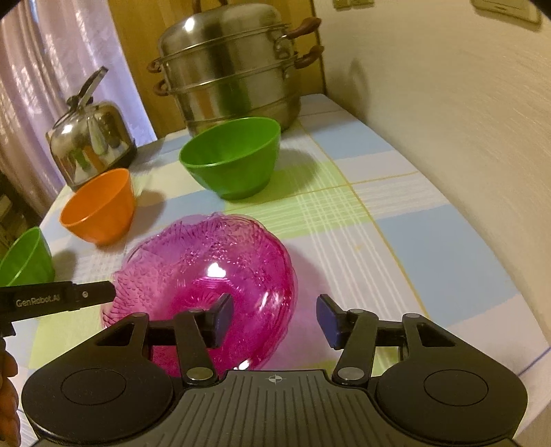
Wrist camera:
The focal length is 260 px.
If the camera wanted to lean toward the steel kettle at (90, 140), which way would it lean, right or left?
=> left
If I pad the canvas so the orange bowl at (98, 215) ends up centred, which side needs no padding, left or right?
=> right
